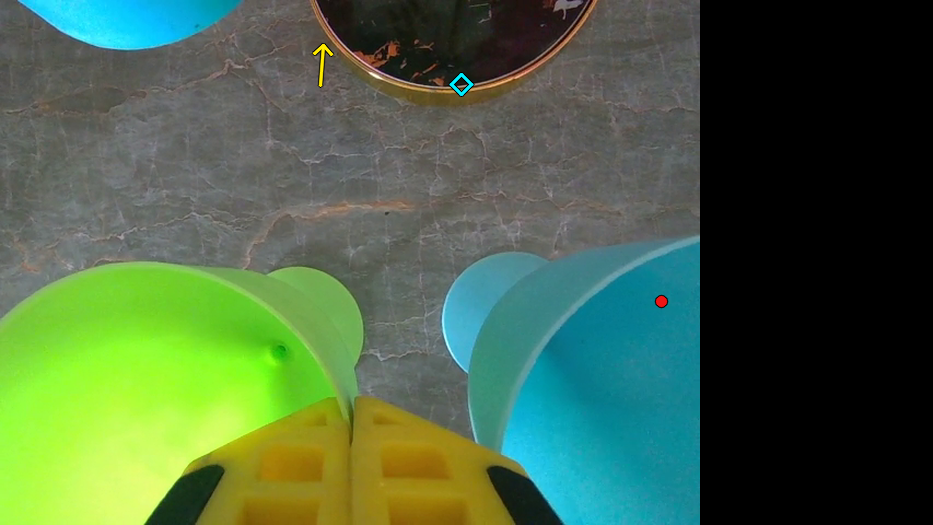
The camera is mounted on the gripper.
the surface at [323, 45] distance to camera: 24 centimeters
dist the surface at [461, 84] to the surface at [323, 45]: 8 centimeters
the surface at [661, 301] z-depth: 12 centimeters
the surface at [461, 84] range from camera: 21 centimeters
